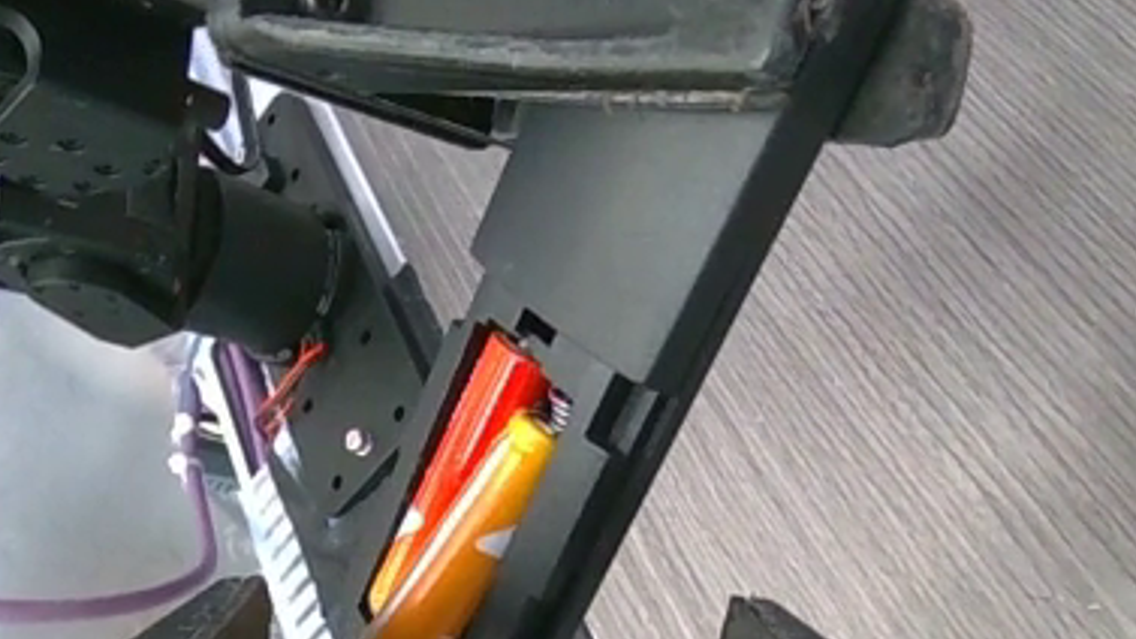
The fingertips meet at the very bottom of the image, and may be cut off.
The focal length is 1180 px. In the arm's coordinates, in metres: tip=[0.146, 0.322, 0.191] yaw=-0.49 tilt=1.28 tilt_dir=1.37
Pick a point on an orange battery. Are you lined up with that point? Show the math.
Orange battery: at (447, 565)
Where the gripper would land if it went straight down: (491, 611)
Error right in the picture ≈ 0.001 m
Error up in the picture ≈ 0.005 m
Picture right, in the arm's axes = (cos(yaw), sin(yaw)) = (cos(-0.49), sin(-0.49)) = (0.882, -0.471)
Picture up, in the arm's axes = (-sin(yaw), cos(yaw)) = (0.471, 0.882)
Move = error right × picture right + error up × picture up = 0.001 × (0.882, -0.471) + 0.005 × (0.471, 0.882) = (0.003, 0.004) m
Target = tip + move = (0.146, 0.322) + (0.003, 0.004) = (0.149, 0.326) m
Length of the move = √(0.003² + 0.004²) = 0.005 m
Lined up (within 0.02 m)? 0.005 < 0.02, so yes
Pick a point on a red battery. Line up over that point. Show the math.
Red battery: at (471, 435)
Where the gripper would land if it went straight down: (491, 611)
Error right in the picture ≈ 0.002 m
Error up in the picture ≈ 0.022 m
Picture right, in the arm's axes = (cos(yaw), sin(yaw)) = (cos(-0.49), sin(-0.49)) = (0.882, -0.471)
Picture up, in the arm's axes = (-sin(yaw), cos(yaw)) = (0.471, 0.882)
Move = error right × picture right + error up × picture up = 0.002 × (0.882, -0.471) + 0.022 × (0.471, 0.882) = (0.012, 0.018) m
Target = tip + move = (0.146, 0.322) + (0.012, 0.018) = (0.158, 0.340) m
Length of the move = √(0.012² + 0.018²) = 0.022 m
Already lined up (within 0.02 m)? 0.022 ≥ 0.02, so no
